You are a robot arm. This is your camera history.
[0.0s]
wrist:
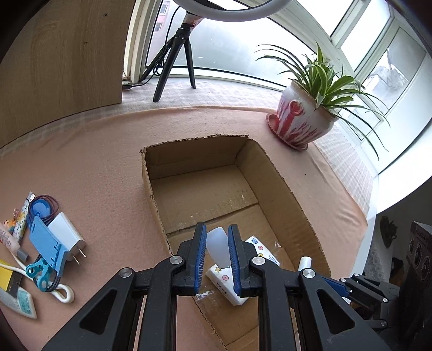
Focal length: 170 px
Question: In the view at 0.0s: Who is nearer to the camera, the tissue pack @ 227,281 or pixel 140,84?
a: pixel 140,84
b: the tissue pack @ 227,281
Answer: b

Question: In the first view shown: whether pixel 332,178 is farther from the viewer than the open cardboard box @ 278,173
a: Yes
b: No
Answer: a

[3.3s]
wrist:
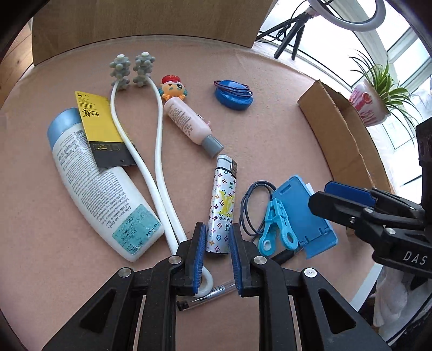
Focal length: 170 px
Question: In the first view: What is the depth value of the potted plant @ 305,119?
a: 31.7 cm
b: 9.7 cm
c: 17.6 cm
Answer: a

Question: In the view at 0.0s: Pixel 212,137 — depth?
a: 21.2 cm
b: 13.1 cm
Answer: a

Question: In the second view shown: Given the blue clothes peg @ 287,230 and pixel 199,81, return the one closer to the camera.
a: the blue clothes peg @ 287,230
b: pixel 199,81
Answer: a

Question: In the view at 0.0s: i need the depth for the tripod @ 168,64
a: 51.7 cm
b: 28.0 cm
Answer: b

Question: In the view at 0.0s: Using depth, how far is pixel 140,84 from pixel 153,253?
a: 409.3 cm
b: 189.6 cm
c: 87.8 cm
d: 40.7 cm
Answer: d

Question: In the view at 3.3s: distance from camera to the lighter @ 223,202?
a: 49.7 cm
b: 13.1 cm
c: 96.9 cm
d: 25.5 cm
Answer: b

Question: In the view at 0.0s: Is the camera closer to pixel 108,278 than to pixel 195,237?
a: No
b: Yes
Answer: a

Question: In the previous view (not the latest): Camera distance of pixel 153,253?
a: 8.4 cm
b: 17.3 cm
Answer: b

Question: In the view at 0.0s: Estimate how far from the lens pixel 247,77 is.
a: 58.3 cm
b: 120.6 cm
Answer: a

